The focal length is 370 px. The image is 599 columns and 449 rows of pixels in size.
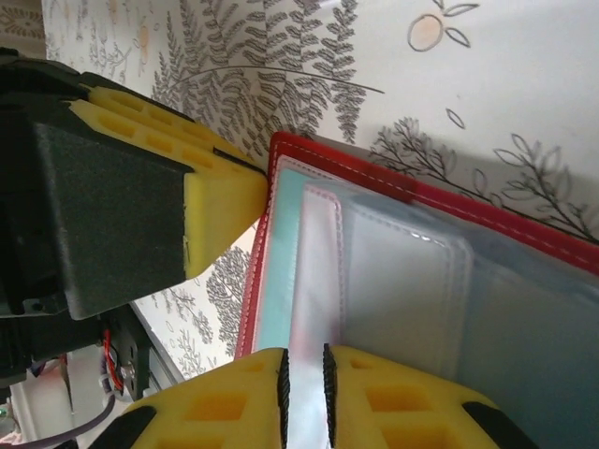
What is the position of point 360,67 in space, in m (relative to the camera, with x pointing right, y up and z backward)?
(0.016, 0.042, -0.098)

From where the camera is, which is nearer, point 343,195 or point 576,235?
point 576,235

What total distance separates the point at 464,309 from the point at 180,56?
0.168 meters

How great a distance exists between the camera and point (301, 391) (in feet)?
0.412

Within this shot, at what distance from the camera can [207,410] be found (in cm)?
7.1

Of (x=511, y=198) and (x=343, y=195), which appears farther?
(x=343, y=195)

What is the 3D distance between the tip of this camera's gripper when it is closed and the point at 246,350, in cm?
7.2

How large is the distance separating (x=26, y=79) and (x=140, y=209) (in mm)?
54

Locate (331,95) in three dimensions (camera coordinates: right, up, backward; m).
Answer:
(0.009, 0.038, -0.107)

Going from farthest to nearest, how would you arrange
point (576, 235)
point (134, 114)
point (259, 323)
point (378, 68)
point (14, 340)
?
point (14, 340)
point (259, 323)
point (134, 114)
point (378, 68)
point (576, 235)

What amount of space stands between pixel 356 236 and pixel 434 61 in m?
0.045

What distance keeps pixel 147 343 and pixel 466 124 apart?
27.7cm

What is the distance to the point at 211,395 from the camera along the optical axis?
0.071 m

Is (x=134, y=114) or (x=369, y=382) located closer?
(x=369, y=382)

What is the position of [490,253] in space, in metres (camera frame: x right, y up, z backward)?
(0.038, -0.006, -0.072)

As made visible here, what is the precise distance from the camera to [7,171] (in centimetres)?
8.6

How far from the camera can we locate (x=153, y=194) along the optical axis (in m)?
0.094

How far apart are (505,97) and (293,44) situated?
69 mm

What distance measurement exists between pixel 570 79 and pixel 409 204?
1.50 inches

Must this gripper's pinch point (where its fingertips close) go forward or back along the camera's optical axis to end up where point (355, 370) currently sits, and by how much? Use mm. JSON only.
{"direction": "back", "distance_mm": 18}

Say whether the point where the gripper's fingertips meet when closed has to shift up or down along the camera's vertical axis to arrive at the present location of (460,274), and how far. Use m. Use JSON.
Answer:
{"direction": "up", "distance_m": 0.025}

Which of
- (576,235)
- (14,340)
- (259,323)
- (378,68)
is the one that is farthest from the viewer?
(14,340)

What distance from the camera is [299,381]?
126 mm

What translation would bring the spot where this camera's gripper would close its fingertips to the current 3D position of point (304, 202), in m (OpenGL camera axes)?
(0.000, 0.042, -0.018)

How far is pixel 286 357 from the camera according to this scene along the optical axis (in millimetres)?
91

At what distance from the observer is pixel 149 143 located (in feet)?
0.339

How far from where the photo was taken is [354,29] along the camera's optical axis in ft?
0.321
